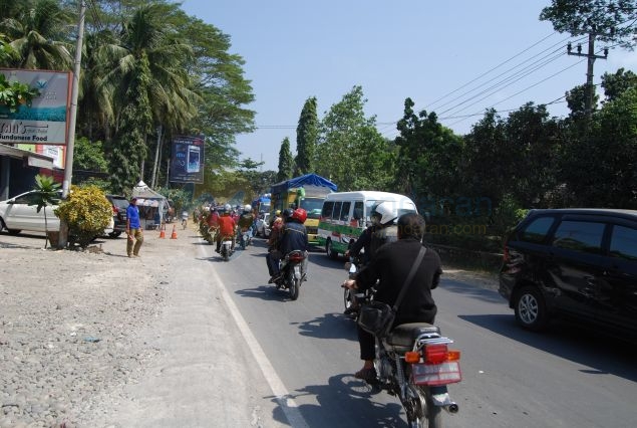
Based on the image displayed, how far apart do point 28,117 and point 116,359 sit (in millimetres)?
12907

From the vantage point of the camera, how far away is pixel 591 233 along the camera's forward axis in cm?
741

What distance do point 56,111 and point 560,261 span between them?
14534 mm

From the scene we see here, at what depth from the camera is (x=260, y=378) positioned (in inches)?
224

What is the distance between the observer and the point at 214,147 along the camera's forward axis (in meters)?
54.2

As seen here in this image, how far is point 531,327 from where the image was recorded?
8266 millimetres

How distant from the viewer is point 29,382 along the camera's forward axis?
4848 millimetres

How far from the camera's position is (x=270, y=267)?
36.5ft

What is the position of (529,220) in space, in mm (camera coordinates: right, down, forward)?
(3406, 105, 8695)

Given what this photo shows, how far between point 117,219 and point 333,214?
9.05 meters

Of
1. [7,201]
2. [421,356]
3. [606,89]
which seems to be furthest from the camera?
[606,89]

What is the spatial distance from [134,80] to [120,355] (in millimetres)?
32636

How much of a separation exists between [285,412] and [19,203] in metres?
17.4

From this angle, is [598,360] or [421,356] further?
[598,360]

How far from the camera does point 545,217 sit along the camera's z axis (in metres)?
8.38

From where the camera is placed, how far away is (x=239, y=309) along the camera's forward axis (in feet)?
30.6

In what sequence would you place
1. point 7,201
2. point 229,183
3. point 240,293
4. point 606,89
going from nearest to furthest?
point 240,293 → point 7,201 → point 606,89 → point 229,183

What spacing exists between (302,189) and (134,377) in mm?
18670

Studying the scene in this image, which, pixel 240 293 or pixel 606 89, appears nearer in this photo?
pixel 240 293

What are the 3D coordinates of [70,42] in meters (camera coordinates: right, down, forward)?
(-16.43, -11.34, 35.66)

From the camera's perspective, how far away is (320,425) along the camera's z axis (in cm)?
453

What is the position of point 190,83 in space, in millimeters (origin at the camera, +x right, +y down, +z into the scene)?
(-10065, -10183, 42156)

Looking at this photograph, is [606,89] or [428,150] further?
[606,89]
